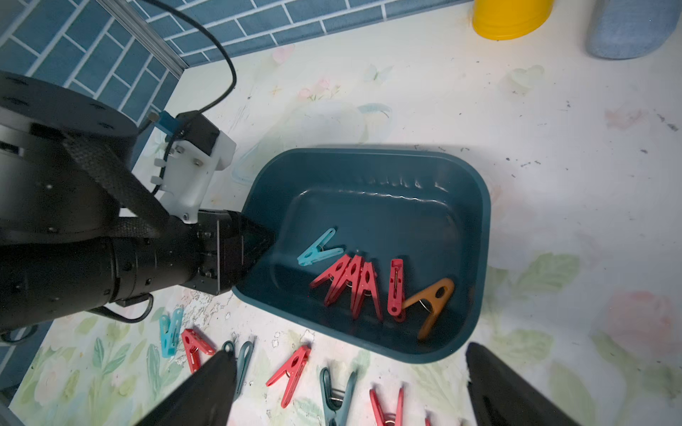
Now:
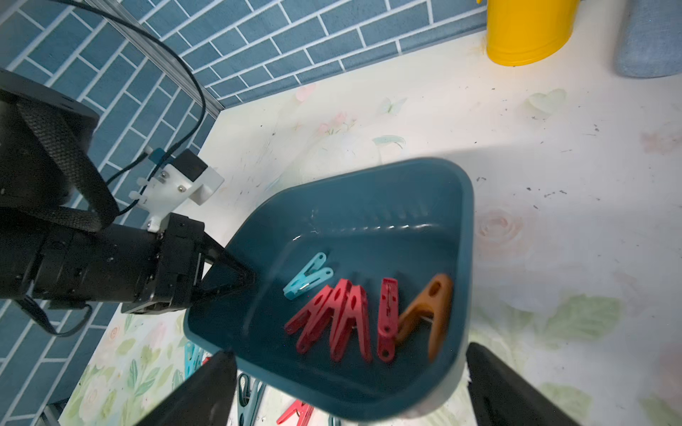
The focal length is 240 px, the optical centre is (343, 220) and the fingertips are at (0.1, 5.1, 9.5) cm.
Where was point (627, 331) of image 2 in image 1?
[584, 281]
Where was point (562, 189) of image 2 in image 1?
[537, 160]
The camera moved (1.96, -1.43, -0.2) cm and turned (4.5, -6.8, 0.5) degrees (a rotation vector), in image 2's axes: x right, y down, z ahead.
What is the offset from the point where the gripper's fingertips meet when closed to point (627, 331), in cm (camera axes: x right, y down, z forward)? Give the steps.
In image 1: (584, 281)
Lens distortion: small
With the camera's turn undone = (584, 281) rotated by (-4.5, 6.8, -0.5) degrees = (658, 310)
Disparity in x = 658 − 627 = 31 px
Pixels from centre = 658 − 343 = 315 px
Depth = (focal length × move right − pixels from centre × move ahead) ÷ disparity = (240 × 1.96 − 315 × (-0.2)) ÷ 31 = (470.4 − (-63)) ÷ 31 = 533.4 ÷ 31 = 17.2 cm
Right of the camera ≈ 20.5 cm
Down from the camera ≈ 7.5 cm
Offset = (right, down, depth) − fingertips = (20.5, 7.5, 17.2) − (0.1, 5.1, 9.5) = (20.4, 2.4, 7.7) cm
If I closed now, would that point be between the fingertips? no
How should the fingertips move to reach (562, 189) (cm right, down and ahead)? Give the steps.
In image 1: (537, 160)
Lens distortion: small
With the camera's turn undone = (537, 160) rotated by (-4.5, 6.8, -0.5) degrees = (585, 172)
Disparity in x = 585 − 562 = 23 px
Pixels from centre = 585 − 343 = 242 px
Depth = (focal length × move right − pixels from centre × move ahead) ÷ disparity = (240 × 1.96 − 242 × (-0.2)) ÷ 23 = (470.4 − (-48.4)) ÷ 23 = 518.8 ÷ 23 = 22.6 cm
Right of the camera ≈ 20.7 cm
Down from the camera ≈ -2.7 cm
Offset = (right, down, depth) − fingertips = (20.7, -2.7, 22.6) − (0.1, 5.1, 9.5) = (20.6, -7.8, 13.1) cm
If I closed now, would that point be between the fingertips? no
